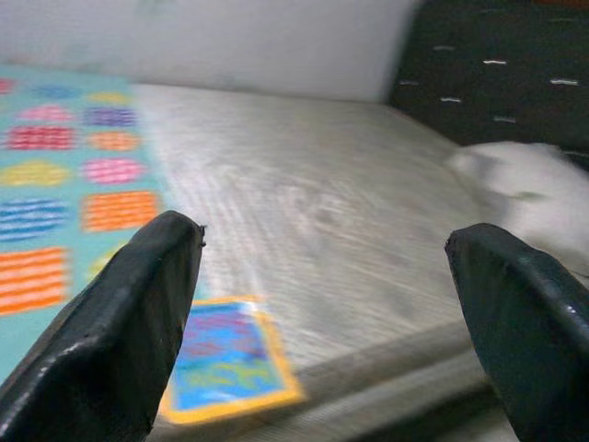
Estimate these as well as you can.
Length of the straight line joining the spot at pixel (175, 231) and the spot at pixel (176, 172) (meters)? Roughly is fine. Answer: About 0.87 m.
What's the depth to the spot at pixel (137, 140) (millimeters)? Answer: About 1008 mm.
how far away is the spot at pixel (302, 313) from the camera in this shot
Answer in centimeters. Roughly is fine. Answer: About 60 cm.
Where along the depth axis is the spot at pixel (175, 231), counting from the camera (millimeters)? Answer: About 86 mm.
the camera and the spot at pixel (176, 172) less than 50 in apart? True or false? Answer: True.
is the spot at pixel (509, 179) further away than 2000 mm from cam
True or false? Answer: False.
